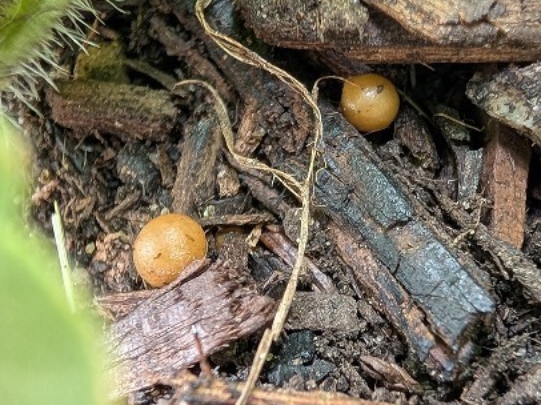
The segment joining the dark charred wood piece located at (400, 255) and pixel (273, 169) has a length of 0.3 inches.
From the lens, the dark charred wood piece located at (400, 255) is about 2.2 inches away.
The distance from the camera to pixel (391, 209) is 2.2 inches.
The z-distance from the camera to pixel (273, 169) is 2.3 inches.
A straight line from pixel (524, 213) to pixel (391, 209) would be 0.3 inches long.
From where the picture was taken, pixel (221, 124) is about 2.4 inches away.
